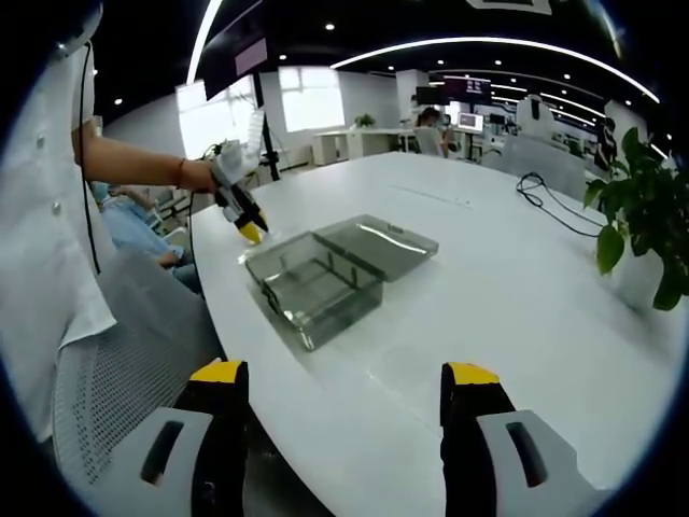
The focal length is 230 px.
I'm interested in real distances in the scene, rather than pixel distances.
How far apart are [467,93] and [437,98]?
126.1 cm

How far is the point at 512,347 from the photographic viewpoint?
18.9cm

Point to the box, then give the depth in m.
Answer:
(318, 282), 0.320 m

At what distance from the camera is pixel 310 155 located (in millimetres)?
5043

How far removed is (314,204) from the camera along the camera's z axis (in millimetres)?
593

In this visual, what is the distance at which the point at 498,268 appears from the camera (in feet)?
0.983

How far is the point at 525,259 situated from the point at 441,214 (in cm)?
21.4

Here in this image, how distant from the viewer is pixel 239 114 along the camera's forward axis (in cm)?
371.8

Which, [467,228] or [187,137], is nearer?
[467,228]

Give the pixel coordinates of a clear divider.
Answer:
(415,372)

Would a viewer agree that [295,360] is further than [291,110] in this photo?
No

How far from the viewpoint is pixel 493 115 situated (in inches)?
166.49

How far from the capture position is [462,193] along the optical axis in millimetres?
582

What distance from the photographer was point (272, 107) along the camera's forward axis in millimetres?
4048

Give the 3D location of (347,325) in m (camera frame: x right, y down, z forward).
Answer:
(0.002, 0.069, 0.248)

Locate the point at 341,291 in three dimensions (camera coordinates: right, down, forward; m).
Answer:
(-0.004, 0.036, 0.300)

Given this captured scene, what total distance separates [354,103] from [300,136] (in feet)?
5.997

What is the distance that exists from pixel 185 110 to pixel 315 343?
5378 mm

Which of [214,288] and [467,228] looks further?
[467,228]
